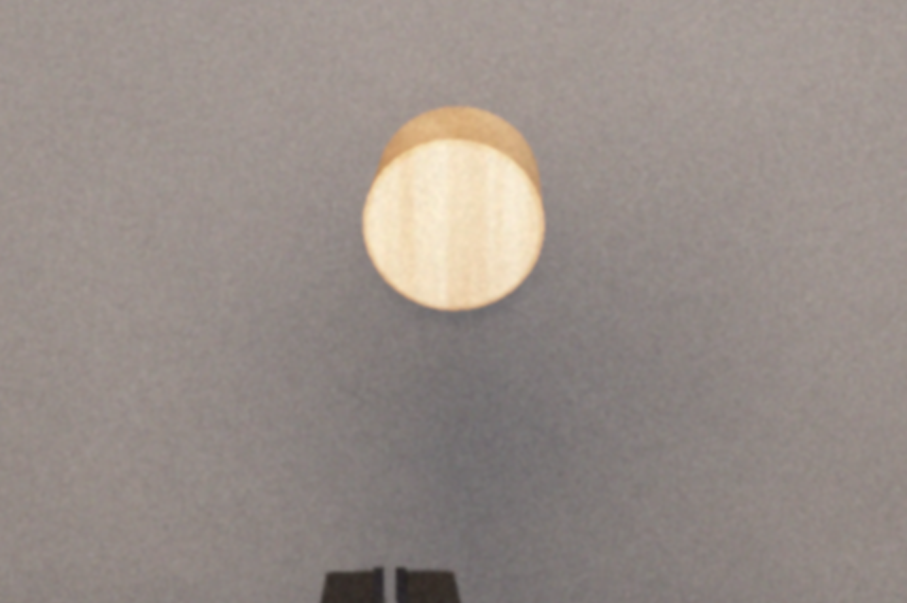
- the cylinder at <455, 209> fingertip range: 11.2 cm
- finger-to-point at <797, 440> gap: 16.4 cm
